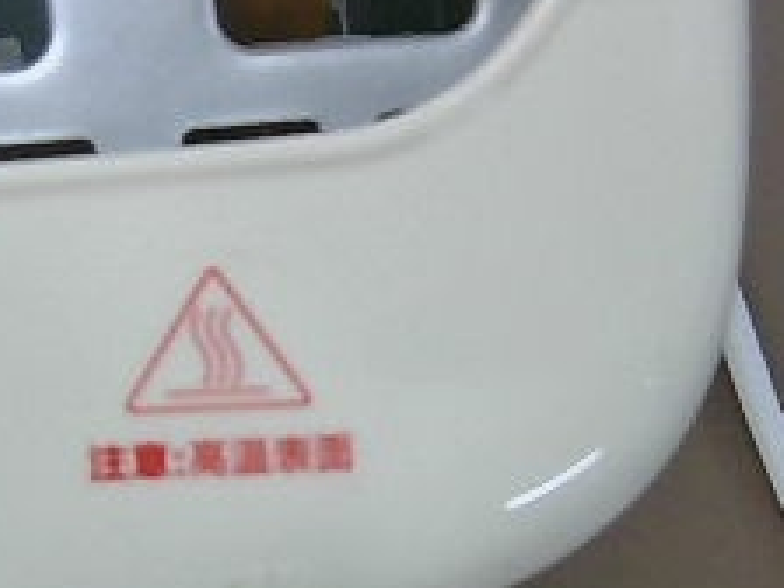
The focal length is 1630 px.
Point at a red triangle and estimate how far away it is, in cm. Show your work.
Location: (211, 365)
Opposite edges: (218, 267), (218, 407)
Span in the image = 407 − 267 = 140 px
True span ≈ 1.3 cm
Depth = focal length × true span / span in the image = 1630 × 1.3 / 140 = 15.1 cm
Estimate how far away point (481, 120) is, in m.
0.156
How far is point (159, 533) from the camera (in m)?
0.155
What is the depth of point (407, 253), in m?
0.156
